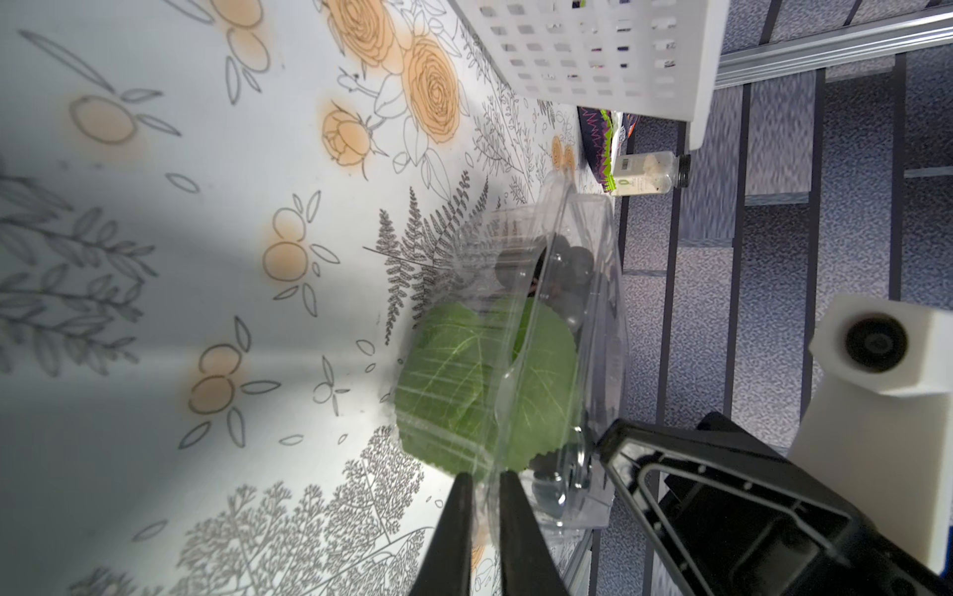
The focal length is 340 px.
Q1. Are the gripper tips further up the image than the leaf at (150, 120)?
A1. No

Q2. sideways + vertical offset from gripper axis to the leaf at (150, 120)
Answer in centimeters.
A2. 7.0 cm left, 8.7 cm up

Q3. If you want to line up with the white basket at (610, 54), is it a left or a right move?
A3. Right

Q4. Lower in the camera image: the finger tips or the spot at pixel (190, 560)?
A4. The spot at pixel (190, 560)

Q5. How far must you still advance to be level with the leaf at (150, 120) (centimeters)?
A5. Approximately 1.7 cm

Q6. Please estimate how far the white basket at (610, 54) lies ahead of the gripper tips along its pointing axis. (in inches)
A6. Approximately 4.2 in

